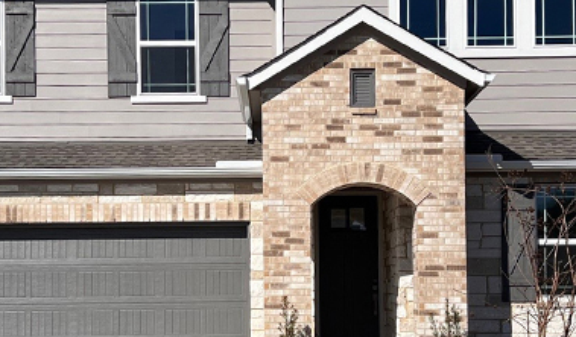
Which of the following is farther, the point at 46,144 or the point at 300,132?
the point at 46,144

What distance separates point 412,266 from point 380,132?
1.78 meters

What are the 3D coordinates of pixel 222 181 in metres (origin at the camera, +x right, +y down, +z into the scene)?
(-0.86, 0.17, 14.46)

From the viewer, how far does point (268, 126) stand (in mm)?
12856

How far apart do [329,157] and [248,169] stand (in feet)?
5.72

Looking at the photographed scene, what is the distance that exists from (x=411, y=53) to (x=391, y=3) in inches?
96.9

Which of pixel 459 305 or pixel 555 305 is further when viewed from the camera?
pixel 459 305

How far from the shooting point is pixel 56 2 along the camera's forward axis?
1543 cm

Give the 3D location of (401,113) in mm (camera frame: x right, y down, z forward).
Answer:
(1343, -655, 12797)

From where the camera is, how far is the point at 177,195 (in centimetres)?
1447

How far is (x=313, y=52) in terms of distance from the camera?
501 inches

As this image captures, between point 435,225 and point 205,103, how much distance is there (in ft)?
13.7

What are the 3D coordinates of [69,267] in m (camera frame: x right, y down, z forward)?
(-2.93, 1.33, 14.71)

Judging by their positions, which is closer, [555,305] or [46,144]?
[555,305]

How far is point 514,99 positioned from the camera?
14975 millimetres

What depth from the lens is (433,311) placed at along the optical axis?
41.6ft

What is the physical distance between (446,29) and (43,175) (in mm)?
5799

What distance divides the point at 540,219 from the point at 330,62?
139 inches

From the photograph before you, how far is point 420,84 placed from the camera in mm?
12808

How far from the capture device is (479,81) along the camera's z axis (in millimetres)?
12712

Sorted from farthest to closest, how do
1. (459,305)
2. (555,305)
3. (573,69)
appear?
(573,69) → (459,305) → (555,305)

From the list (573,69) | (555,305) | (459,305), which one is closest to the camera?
(555,305)

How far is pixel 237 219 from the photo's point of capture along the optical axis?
14448mm
